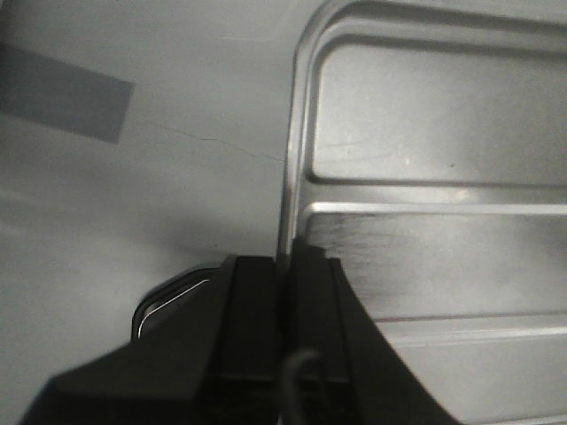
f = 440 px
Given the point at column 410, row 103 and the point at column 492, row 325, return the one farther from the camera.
the point at column 492, row 325

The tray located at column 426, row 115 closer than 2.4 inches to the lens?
no

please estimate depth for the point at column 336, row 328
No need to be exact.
3 inches

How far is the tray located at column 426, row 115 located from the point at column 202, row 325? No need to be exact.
4 inches

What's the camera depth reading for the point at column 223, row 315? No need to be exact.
3 inches

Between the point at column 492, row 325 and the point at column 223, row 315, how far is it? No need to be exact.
5 inches

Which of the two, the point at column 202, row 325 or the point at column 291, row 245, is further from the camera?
the point at column 291, row 245

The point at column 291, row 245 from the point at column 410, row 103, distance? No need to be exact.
3 inches

